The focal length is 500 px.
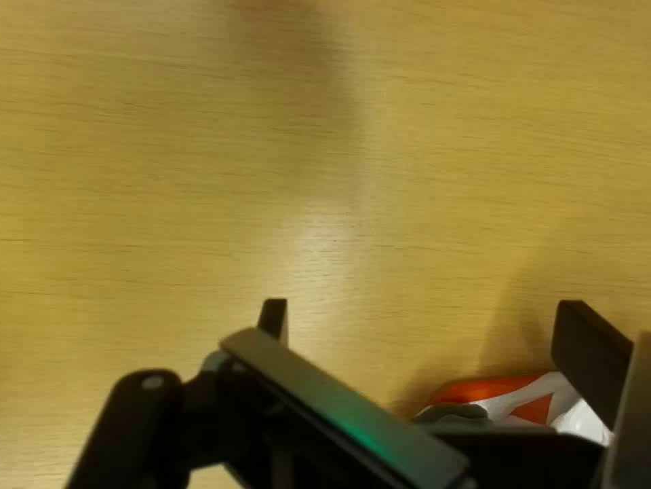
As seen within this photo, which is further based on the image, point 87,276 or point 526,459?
point 87,276

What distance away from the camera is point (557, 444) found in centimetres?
9.1

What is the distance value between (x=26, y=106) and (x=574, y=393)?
45.7 centimetres

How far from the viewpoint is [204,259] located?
0.36 metres

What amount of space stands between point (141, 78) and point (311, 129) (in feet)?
0.38

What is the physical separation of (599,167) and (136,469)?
40.3 cm

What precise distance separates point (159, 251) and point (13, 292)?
10.4 cm

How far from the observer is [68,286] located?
13.92 inches

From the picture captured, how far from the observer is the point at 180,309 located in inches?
14.47

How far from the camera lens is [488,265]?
0.39 meters

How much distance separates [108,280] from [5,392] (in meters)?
0.11

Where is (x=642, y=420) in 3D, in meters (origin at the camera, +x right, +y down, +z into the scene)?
(0.056, 0.031, 0.088)

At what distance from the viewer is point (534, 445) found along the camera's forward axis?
90mm

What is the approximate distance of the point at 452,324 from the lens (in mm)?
399

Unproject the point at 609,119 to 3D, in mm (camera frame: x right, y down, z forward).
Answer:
(217, -95, 379)

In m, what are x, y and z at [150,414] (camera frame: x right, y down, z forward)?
(-0.033, 0.032, 0.093)

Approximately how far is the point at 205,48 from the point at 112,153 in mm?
94

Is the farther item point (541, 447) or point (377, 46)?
point (377, 46)

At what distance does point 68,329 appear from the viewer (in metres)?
0.36

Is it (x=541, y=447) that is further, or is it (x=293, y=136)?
(x=293, y=136)

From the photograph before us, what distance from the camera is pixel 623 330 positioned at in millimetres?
422
